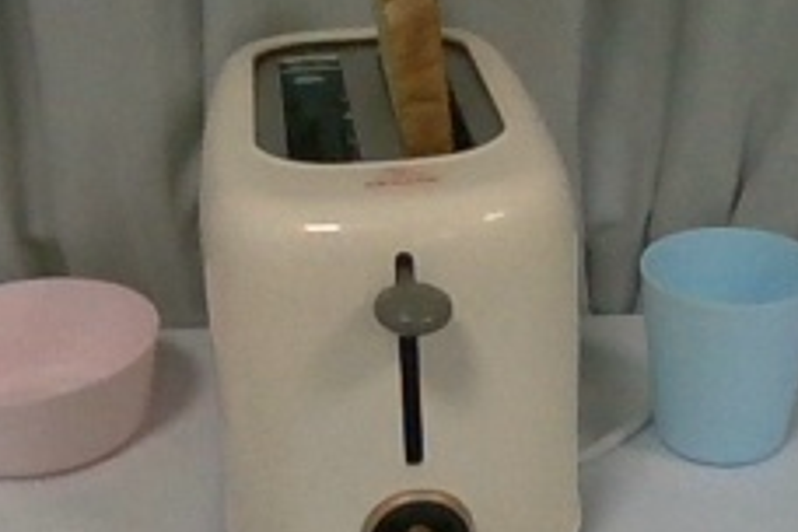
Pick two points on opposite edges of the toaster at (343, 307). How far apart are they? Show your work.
Physical size ≈ 12.8 cm
Opposite edges: (208, 307), (579, 307)
Apparent size = 579 - 208 = 371 px
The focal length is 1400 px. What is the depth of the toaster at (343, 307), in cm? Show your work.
Distance = focal length × physical size / apparent size = 1400 × 12.8 / 371 = 48.3 cm
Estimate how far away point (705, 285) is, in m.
0.62
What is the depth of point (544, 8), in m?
0.60
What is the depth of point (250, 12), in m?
0.61
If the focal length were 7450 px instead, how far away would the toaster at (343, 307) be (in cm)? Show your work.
Distance = focal length × physical size / apparent size = 7450 × 12.8 / 371 = 257.0 cm
